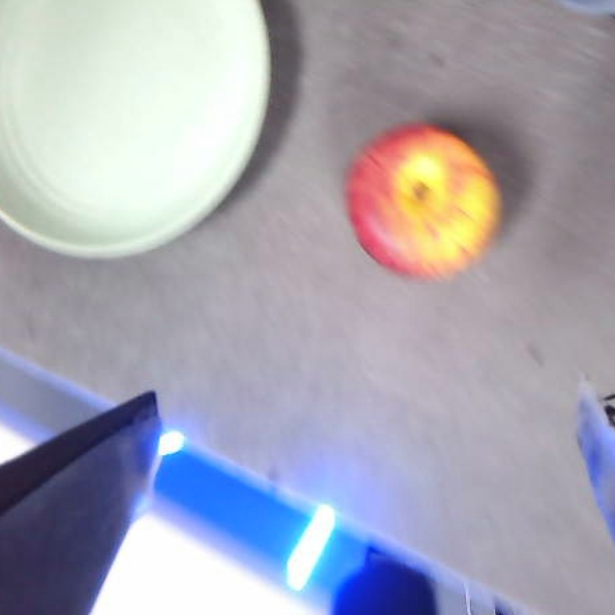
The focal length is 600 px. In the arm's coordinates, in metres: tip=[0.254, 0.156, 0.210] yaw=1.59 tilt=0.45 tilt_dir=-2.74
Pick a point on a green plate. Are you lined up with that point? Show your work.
Green plate: pixel (105, 96)
Going straight down, the gripper lands at: (434, 356)
Error right in the picture: about -0.196 m
Error up in the picture: about 0.151 m
Picture right, in the arm's axes = (cos(yaw), sin(yaw)) = (cos(1.59), sin(1.59)) = (-0.019, 1.000)
Picture up, in the arm's axes = (-sin(yaw), cos(yaw)) = (-1.000, -0.019)
Move = error right * picture right + error up * picture up = -0.196 * (-0.019, 1.000) + 0.151 * (-1.000, -0.019) = (-0.147, -0.199) m
Target = tip + move = (0.254, 0.156) + (-0.147, -0.199) = (0.107, -0.043) m
Distance to move = sqrt((-0.147)^2 + (-0.199)^2) = 0.247 m
Lined up (within 0.02 m)? 0.247 >= 0.02, so no
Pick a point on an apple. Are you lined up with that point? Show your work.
Apple: pixel (422, 192)
Going straight down, the gripper lands at: (434, 356)
Error right in the picture: about -0.003 m
Error up in the picture: about 0.077 m
Picture right, in the arm's axes = (cos(yaw), sin(yaw)) = (cos(1.59), sin(1.59)) = (-0.019, 1.000)
Picture up, in the arm's axes = (-sin(yaw), cos(yaw)) = (-1.000, -0.019)
Move = error right * picture right + error up * picture up = -0.003 * (-0.019, 1.000) + 0.077 * (-1.000, -0.019) = (-0.077, -0.004) m
Target = tip + move = (0.254, 0.156) + (-0.077, -0.004) = (0.177, 0.152) m
Distance to move = sqrt((-0.077)^2 + (-0.004)^2) = 0.077 m
Lined up (within 0.02 m)? 0.077 >= 0.02, so no
